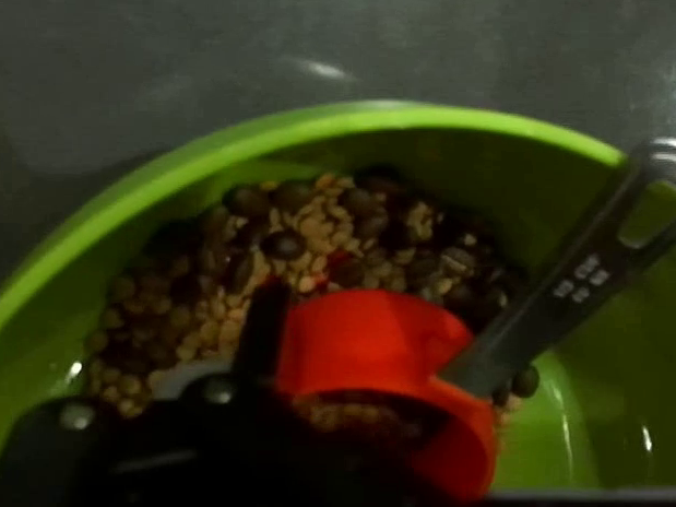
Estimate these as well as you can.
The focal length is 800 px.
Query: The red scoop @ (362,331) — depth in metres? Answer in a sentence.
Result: The estimated depth of the red scoop @ (362,331) from the camera is 0.192m.
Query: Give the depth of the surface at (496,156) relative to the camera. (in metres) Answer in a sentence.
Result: The camera is separated from the surface at (496,156) by 0.169m.
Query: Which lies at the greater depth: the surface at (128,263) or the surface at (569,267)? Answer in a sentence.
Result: Measured from the camera, the farther of the surface at (128,263) and the surface at (569,267) is the surface at (128,263).
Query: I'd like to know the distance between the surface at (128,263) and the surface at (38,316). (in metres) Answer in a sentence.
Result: Measured in 3D, the distance from the surface at (128,263) to the surface at (38,316) is 0.042m.
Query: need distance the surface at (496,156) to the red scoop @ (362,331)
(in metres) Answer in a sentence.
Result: Measured in 3D, the distance from the surface at (496,156) to the red scoop @ (362,331) is 0.053m.
